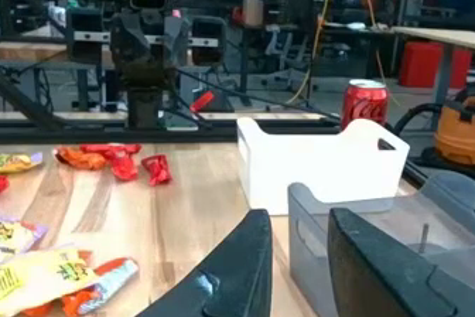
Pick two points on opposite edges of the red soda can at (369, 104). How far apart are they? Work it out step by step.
Physical size: about 6.1 cm
Opposite edges: (344, 103), (386, 106)
Apparent size = sqrt((386 - 344)^2 + (106 - 103)^2) = 42 px
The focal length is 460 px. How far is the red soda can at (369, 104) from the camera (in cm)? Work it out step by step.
Depth = focal length * physical size / apparent size = 460 * 6.1 / 42 = 66.8 cm
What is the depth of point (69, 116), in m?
0.84
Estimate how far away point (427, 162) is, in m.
3.15
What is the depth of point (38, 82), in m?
1.65
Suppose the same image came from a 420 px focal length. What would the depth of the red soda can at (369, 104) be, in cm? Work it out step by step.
Depth = focal length * physical size / apparent size = 420 * 6.1 / 42 = 61.0 cm
